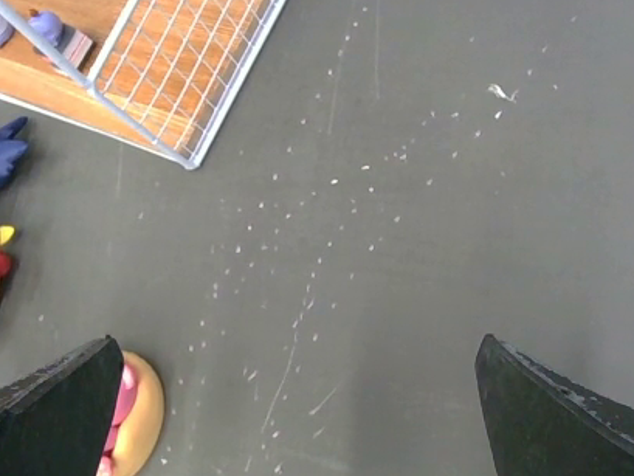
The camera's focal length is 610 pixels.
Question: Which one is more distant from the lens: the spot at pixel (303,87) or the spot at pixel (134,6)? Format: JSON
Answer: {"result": "spot at pixel (303,87)"}

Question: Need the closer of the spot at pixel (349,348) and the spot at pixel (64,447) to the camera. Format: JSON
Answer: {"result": "spot at pixel (64,447)"}

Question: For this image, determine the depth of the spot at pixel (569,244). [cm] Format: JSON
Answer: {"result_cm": 23.4}

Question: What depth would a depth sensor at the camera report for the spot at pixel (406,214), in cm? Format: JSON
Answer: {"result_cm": 26.4}

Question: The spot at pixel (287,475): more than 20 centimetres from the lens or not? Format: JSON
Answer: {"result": true}

